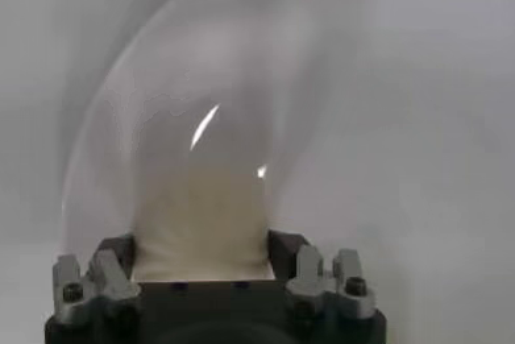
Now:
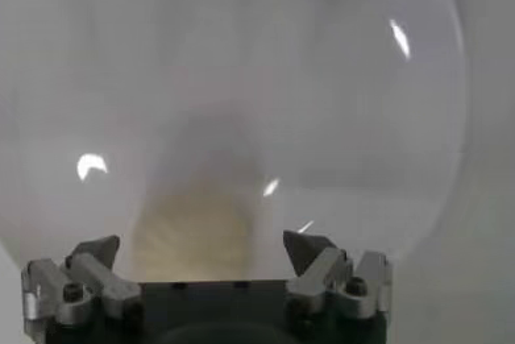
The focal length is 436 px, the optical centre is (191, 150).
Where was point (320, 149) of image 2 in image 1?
[475, 270]
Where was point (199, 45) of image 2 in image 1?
[332, 155]
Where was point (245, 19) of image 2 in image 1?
[385, 124]
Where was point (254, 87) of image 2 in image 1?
[396, 201]
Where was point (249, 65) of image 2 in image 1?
[390, 176]
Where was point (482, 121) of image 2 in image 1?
out of view
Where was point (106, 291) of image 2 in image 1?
on the gripper
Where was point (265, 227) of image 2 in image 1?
out of view
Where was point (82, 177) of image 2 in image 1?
hidden
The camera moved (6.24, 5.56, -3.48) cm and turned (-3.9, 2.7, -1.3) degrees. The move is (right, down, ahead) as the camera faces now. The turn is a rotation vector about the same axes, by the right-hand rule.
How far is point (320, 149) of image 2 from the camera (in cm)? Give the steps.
Same point in image 1: (475, 270)
Lens distortion: small
Without the rotation = (475, 270) rotated by (3.9, -2.7, 1.3) degrees = (440, 242)
Disparity in x = 440 − 320 = 120 px
Pixels from centre = 440 − 191 = 249 px
Depth = (focal length × move right − pixels from centre × move ahead) / disparity = (436 × 6.24 − 249 × (-3.48)) / 120 = (2720.64 − (-866.52)) / 120 = 3587.16 / 120 = 29.9 cm
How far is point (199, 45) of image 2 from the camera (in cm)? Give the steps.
Same point in image 1: (332, 155)
Lens distortion: small
Without the rotation = (332, 155) rotated by (3.9, -2.7, 1.3) degrees = (310, 128)
Disparity in x = 310 − 199 = 111 px
Pixels from centre = 310 − 191 = 119 px
Depth = (focal length × move right − pixels from centre × move ahead) / disparity = (436 × 6.24 − 119 × (-3.48)) / 111 = (2720.64 − (-414.12)) / 111 = 3134.76 / 111 = 28.2 cm
